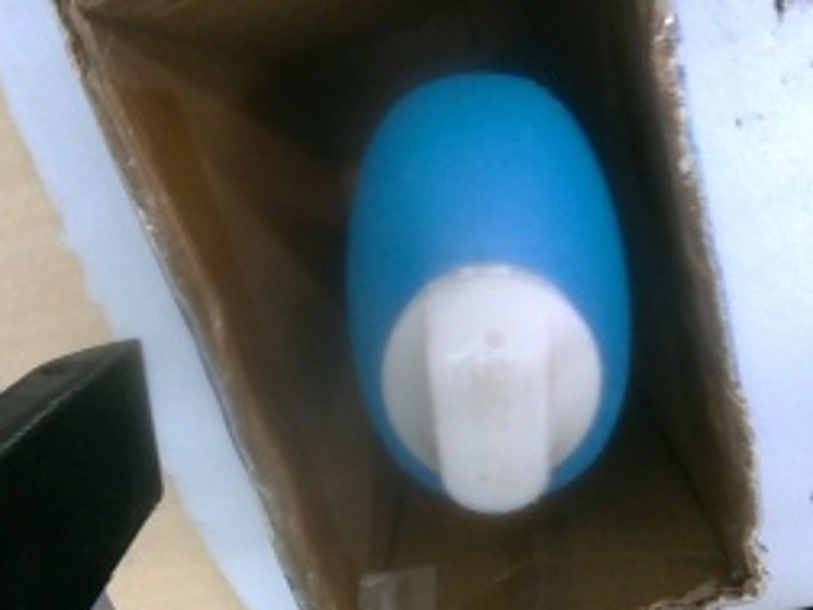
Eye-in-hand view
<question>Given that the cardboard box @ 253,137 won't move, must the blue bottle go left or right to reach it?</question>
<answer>left</answer>
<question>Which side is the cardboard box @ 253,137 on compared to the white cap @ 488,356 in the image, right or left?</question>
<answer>left</answer>
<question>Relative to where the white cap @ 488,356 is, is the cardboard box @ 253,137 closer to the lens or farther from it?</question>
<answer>farther</answer>
